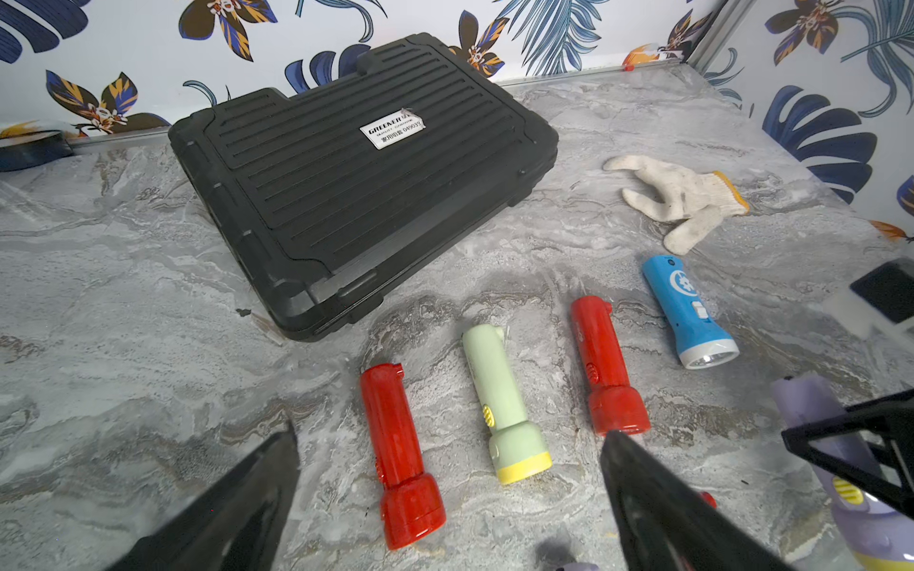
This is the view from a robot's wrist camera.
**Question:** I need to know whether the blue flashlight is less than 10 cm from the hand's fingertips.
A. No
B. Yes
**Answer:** A

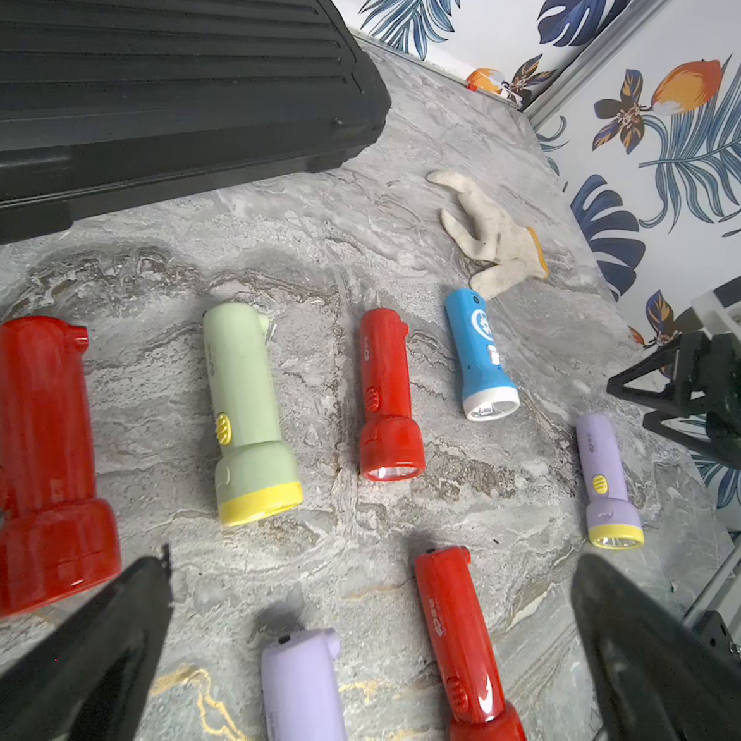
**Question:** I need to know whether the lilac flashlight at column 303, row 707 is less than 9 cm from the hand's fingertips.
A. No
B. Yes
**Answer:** A

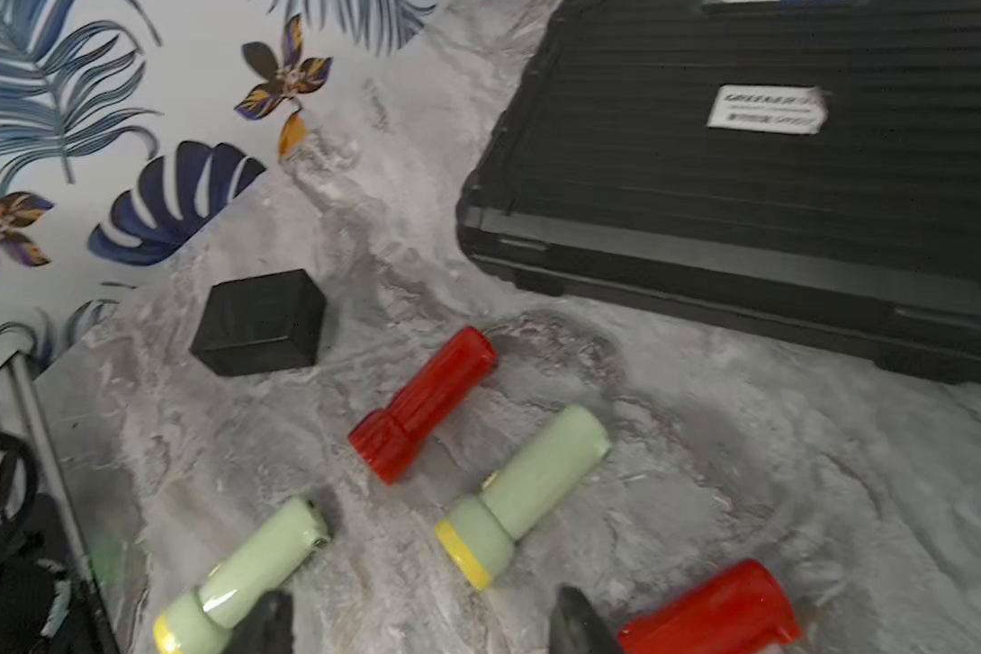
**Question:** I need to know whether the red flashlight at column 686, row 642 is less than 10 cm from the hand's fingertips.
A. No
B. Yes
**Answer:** A

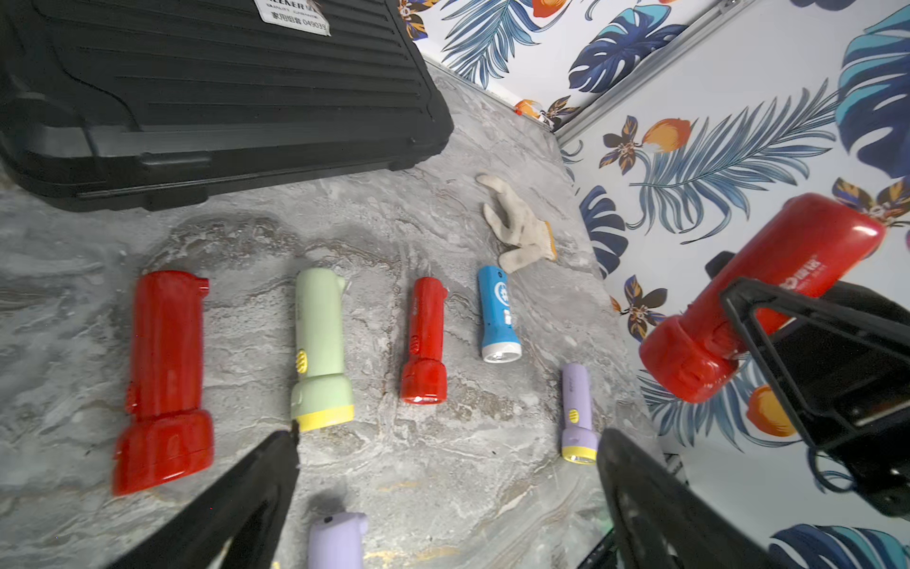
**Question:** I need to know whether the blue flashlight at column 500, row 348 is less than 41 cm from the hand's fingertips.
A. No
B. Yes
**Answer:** B

